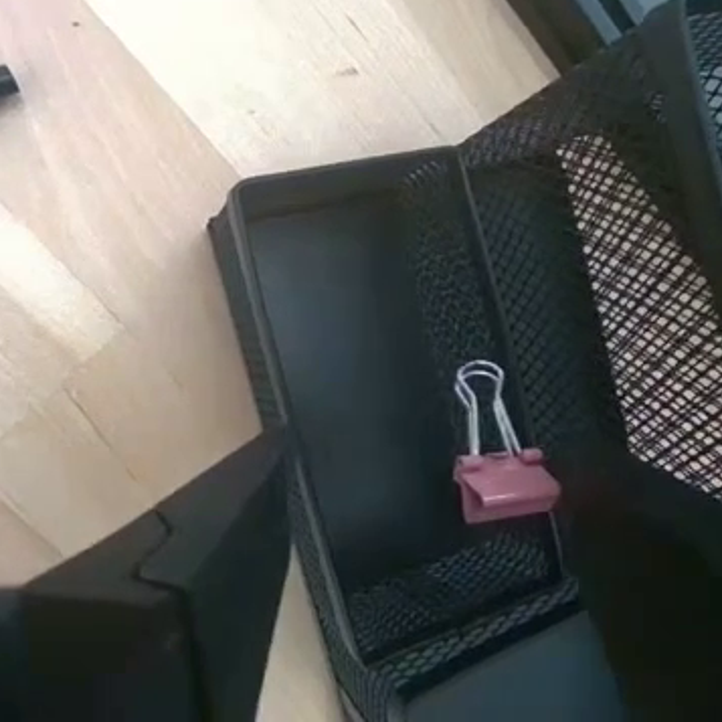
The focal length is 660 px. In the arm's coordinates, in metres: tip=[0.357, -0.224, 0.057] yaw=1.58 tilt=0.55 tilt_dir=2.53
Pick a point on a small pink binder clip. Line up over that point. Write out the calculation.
Small pink binder clip: pixel (506, 482)
Where the gripper would land: (308, 445)
Offset right in the image ~ 0.010 m
Offset up in the image ~ -0.002 m
Image right, in the arm's axes = (cos(yaw), sin(yaw)) = (cos(1.58), sin(1.58)) = (-0.009, 1.000)
Image up, in the arm's axes = (-sin(yaw), cos(yaw)) = (-1.000, -0.009)
Move = offset right * image right + offset up * image up = 0.010 * (-0.009, 1.000) + (-0.002) * (-1.000, -0.009) = (0.002, 0.010) m
Target = tip + move = (0.357, -0.224) + (0.002, 0.010) = (0.359, -0.214) m
Length of the move = sqrt(0.002**2 + 0.010**2) = 0.010 m
Lined up before moving (within 0.02 m)? 0.010 < 0.02, so yes
